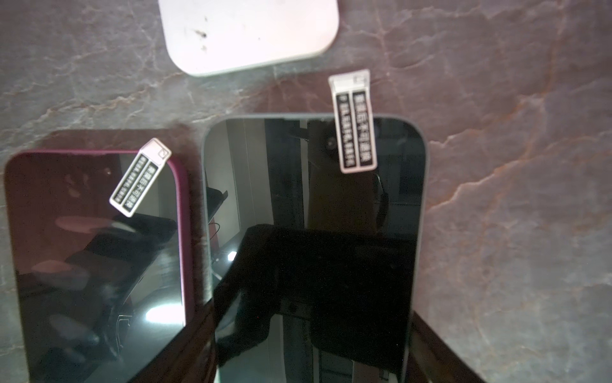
Vertical direction of the smaller sticker at (140, 177) from the maroon-cased phone at (92, 266) in the frame: up
To place the smaller sticker at (140, 177) at the white sticker at (355, 126), the robot would have to move it horizontally to the right in the image.
To reach the white sticker at (355, 126), the maroon-cased phone at (92, 266) would have to move horizontally in the image, toward the right.
